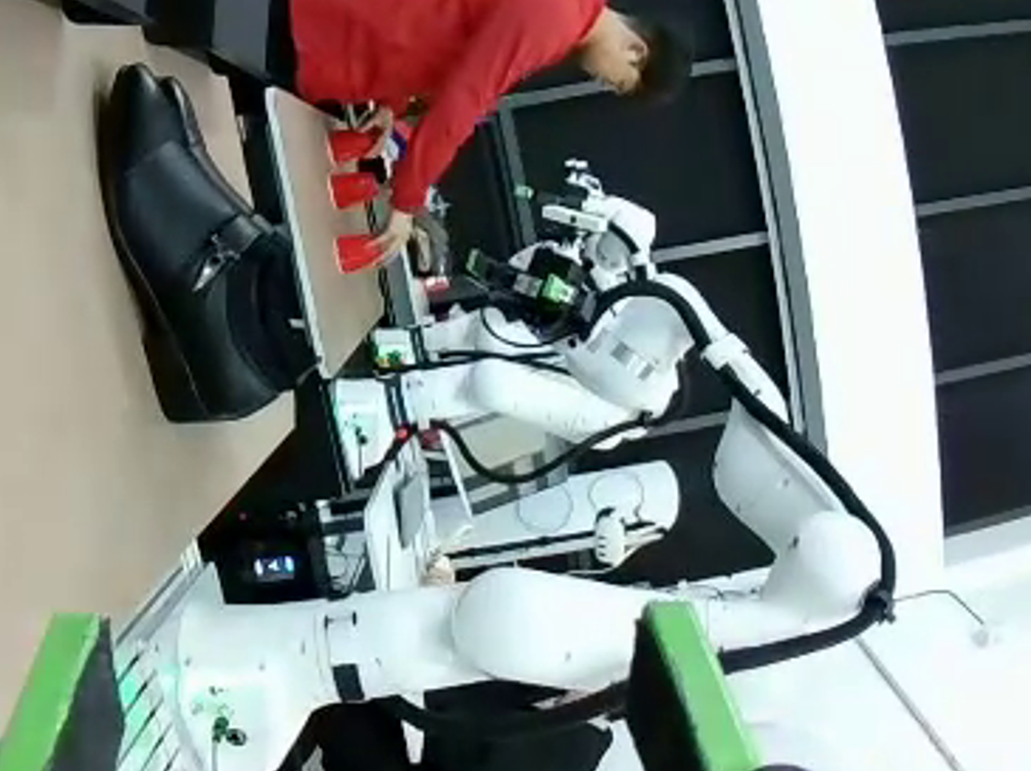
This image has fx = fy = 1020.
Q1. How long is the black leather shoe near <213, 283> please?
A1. The object referred to as the black leather shoe near <213, 283> is roughly 26.2 cm long.

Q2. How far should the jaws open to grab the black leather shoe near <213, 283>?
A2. In reality, the black leather shoe near <213, 283> is 10.7 cm wide.

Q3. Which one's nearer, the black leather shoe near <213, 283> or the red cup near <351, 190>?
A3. Of the black leather shoe near <213, 283> and the red cup near <351, 190>, the camera is closer to the black leather shoe.

